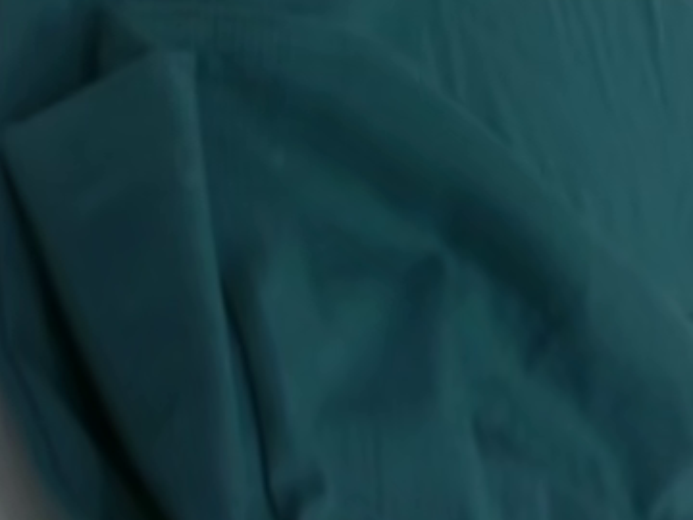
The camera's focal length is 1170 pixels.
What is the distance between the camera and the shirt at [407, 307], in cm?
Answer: roughly 31.3 centimetres
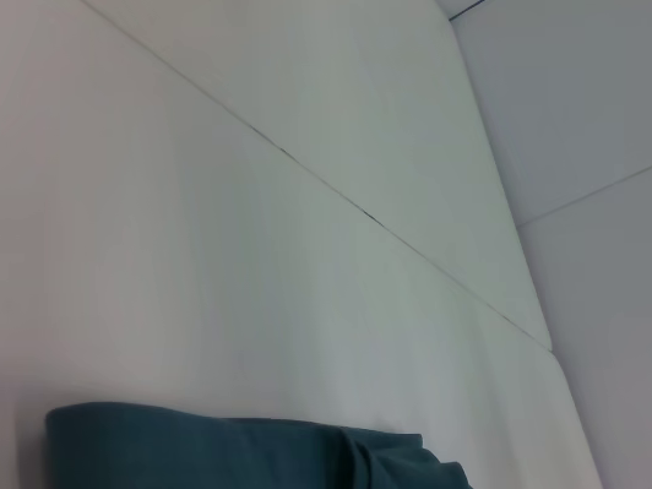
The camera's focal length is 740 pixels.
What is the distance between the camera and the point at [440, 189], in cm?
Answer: roughly 76.3 centimetres
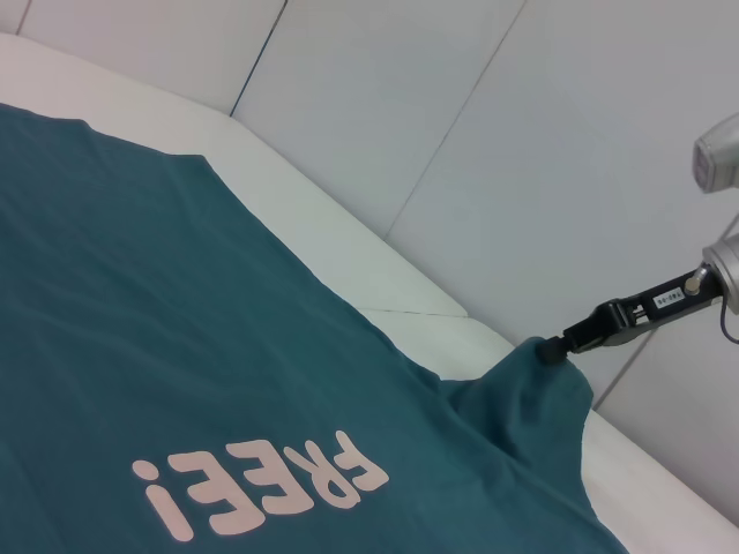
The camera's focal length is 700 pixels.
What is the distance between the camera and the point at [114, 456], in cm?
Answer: roughly 33.1 centimetres
